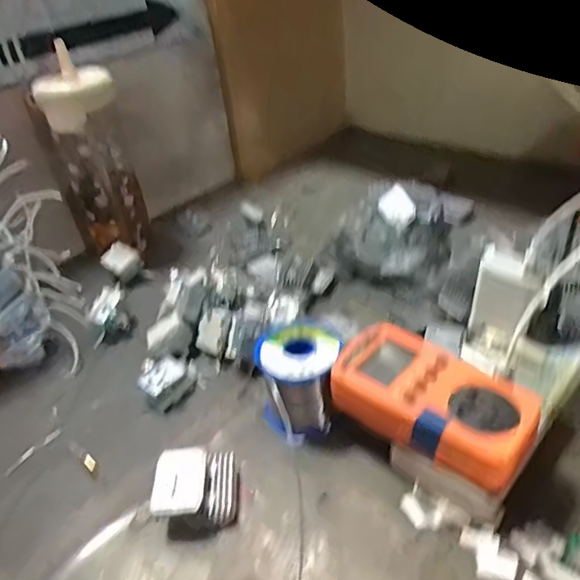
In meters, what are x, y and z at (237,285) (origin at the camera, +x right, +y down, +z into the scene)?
(-0.053, -0.005, 0.524)

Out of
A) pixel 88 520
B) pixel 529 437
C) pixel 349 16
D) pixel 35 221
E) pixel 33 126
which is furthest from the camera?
pixel 349 16

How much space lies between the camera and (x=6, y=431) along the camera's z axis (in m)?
0.42

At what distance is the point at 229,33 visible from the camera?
663mm

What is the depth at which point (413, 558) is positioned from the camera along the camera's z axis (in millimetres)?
318

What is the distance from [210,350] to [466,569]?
0.859ft

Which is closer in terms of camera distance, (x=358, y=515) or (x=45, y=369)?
(x=358, y=515)

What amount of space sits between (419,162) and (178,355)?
43.7 centimetres

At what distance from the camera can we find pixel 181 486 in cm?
33.9

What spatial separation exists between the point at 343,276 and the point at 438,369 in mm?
217

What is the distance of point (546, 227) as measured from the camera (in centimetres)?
37.5

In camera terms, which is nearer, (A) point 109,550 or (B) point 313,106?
(A) point 109,550

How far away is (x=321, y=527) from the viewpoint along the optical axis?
33.9cm

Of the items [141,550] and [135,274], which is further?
[135,274]

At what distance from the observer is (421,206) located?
600mm

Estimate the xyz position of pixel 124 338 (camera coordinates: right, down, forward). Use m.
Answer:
(-0.163, 0.048, 0.508)

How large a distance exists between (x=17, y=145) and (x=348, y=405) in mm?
399

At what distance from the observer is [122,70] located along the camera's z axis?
0.57 m

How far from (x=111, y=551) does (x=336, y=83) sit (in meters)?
0.73

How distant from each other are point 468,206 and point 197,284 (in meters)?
0.35

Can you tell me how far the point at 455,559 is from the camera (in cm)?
31.3

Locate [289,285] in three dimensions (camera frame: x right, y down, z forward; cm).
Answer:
(0.0, -0.5, 51.8)

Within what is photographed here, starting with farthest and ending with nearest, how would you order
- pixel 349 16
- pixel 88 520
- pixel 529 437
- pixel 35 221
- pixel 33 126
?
pixel 349 16 > pixel 33 126 > pixel 35 221 > pixel 88 520 > pixel 529 437
